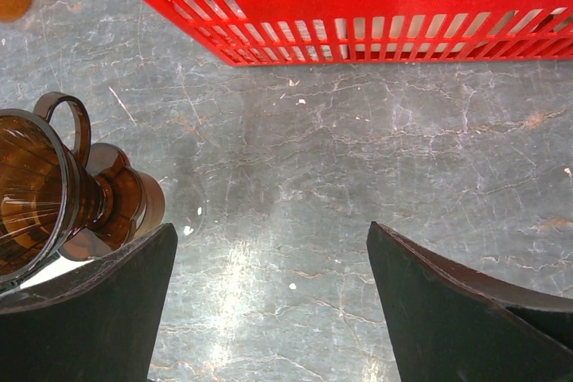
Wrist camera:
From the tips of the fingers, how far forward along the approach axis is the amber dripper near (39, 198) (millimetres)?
Approximately 80 millimetres.
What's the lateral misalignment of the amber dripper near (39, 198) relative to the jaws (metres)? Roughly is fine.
Left by 0.18 metres.
